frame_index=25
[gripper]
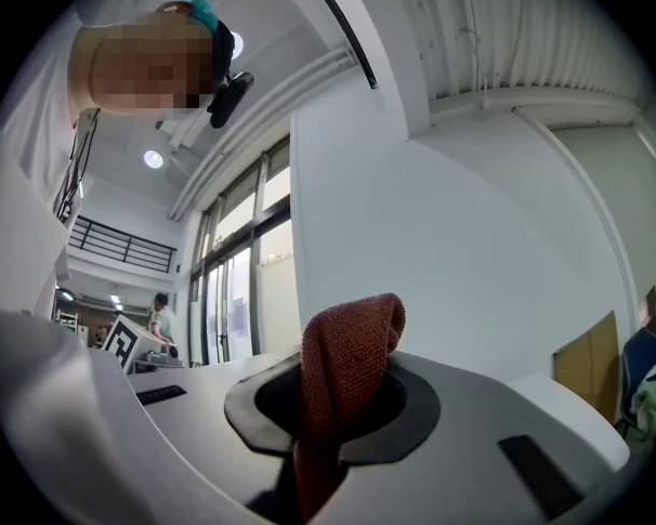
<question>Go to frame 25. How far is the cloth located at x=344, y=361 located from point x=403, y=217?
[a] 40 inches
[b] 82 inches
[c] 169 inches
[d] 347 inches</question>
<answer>[a]</answer>
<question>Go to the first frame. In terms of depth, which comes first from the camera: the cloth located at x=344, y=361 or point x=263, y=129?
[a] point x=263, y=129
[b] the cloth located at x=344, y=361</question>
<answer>[b]</answer>
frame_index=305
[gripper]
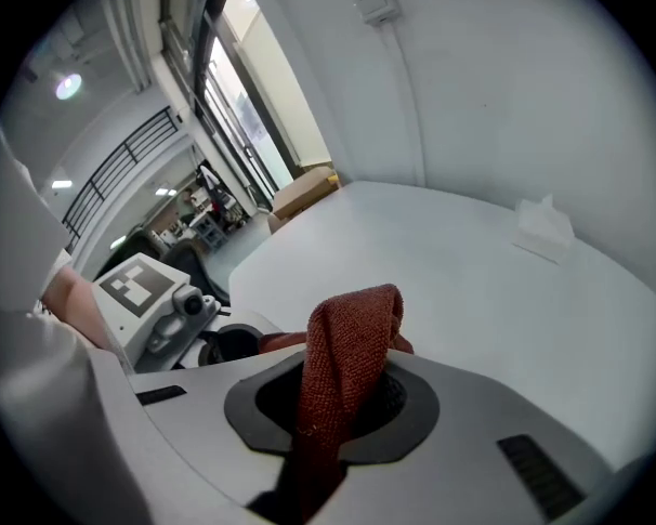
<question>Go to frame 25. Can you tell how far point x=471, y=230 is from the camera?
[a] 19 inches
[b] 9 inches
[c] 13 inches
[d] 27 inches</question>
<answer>[d]</answer>
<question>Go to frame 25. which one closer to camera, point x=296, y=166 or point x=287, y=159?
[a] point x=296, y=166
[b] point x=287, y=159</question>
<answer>[a]</answer>
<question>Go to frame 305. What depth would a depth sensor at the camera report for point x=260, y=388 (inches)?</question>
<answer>2 inches</answer>
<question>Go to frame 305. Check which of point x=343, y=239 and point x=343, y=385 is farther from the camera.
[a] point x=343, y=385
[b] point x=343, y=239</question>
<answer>[b]</answer>
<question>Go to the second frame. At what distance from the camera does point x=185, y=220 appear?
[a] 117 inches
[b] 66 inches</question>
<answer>[a]</answer>
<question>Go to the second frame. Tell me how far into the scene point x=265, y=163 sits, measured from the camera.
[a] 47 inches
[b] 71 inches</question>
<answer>[b]</answer>
